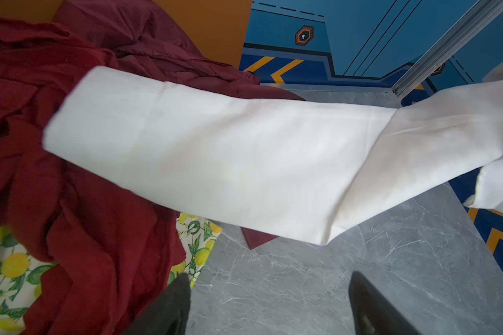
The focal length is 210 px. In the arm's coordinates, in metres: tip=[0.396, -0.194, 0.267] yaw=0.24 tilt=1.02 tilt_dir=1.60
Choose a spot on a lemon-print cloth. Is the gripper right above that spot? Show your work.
Lemon-print cloth: pixel (199, 233)
Going straight down, the gripper lands at: (215, 291)
Offset right in the picture ≈ -0.034 m
Offset up in the picture ≈ 0.071 m
Picture right, in the arm's axes = (cos(yaw), sin(yaw)) = (cos(0.24), sin(0.24)) = (0.971, 0.238)
Picture up, in the arm's axes = (-sin(yaw), cos(yaw)) = (-0.238, 0.971)
Move = offset right * picture right + offset up * picture up = -0.034 * (0.971, 0.238) + 0.071 * (-0.238, 0.971) = (-0.050, 0.061) m
Goal = tip + move = (0.396, -0.194) + (-0.050, 0.061) = (0.346, -0.133) m
Distance to move = sqrt((-0.050)^2 + 0.061^2) = 0.079 m
Lined up (within 0.02 m)? 0.079 >= 0.02, so no
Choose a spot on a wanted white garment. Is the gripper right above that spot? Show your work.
Wanted white garment: pixel (293, 170)
Going straight down, the gripper lands at: (215, 291)
Offset right in the picture ≈ 0.041 m
Offset up in the picture ≈ 0.090 m
Picture right, in the arm's axes = (cos(yaw), sin(yaw)) = (cos(0.24), sin(0.24)) = (0.971, 0.238)
Picture up, in the arm's axes = (-sin(yaw), cos(yaw)) = (-0.238, 0.971)
Move = offset right * picture right + offset up * picture up = 0.041 * (0.971, 0.238) + 0.090 * (-0.238, 0.971) = (0.018, 0.097) m
Goal = tip + move = (0.396, -0.194) + (0.018, 0.097) = (0.414, -0.097) m
Distance to move = sqrt(0.018^2 + 0.097^2) = 0.099 m
Lined up (within 0.02 m)? 0.099 >= 0.02, so no
